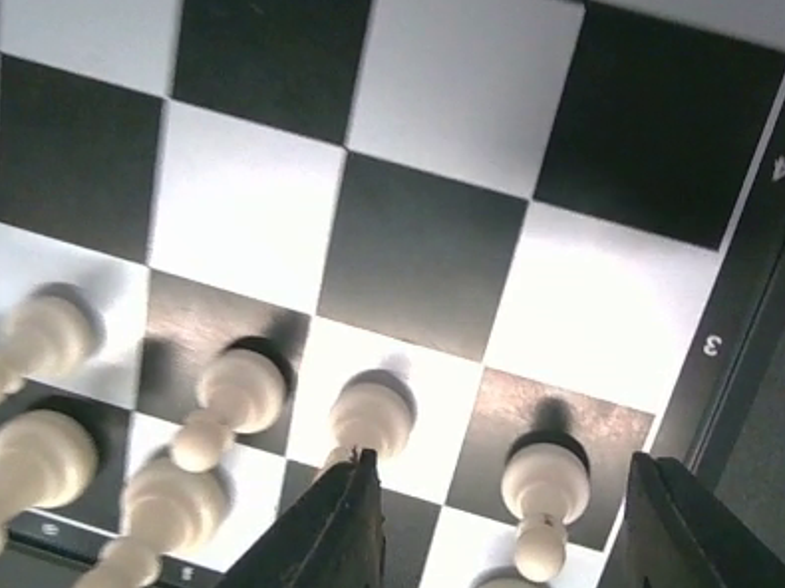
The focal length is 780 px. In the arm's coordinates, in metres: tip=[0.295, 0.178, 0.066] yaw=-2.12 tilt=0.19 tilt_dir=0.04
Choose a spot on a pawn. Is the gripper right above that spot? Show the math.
Pawn: at (543, 479)
Spot straight below the gripper: (527, 351)
Gap right in the picture ~ 0.004 m
Gap up in the picture ~ -0.023 m
Picture right, in the arm's axes = (cos(yaw), sin(yaw)) = (cos(-2.12), sin(-2.12)) = (-0.522, -0.853)
Picture up, in the arm's axes = (-sin(yaw), cos(yaw)) = (0.853, -0.522)
Move = gap right * picture right + gap up * picture up = 0.004 * (-0.522, -0.853) + (-0.023) * (0.853, -0.522) = (-0.022, 0.009) m
Goal = tip + move = (0.295, 0.178) + (-0.022, 0.009) = (0.273, 0.187) m
Distance to move = sqrt((-0.022)**2 + 0.009**2) = 0.024 m
Lined up (within 0.02 m)? 0.024 >= 0.02, so no
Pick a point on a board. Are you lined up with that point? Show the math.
Board: at (420, 66)
Spot straight below the gripper: (527, 351)
Gap right in the picture ~ -0.017 m
Gap up in the picture ~ 0.048 m
Picture right, in the arm's axes = (cos(yaw), sin(yaw)) = (cos(-2.12), sin(-2.12)) = (-0.522, -0.853)
Picture up, in the arm's axes = (-sin(yaw), cos(yaw)) = (0.853, -0.522)
Move = gap right * picture right + gap up * picture up = -0.017 * (-0.522, -0.853) + 0.048 * (0.853, -0.522) = (0.050, -0.011) m
Goal = tip + move = (0.295, 0.178) + (0.050, -0.011) = (0.345, 0.167) m
Distance to move = sqrt(0.050**2 + (-0.011)**2) = 0.051 m
Lined up (within 0.02 m)? 0.051 >= 0.02, so no
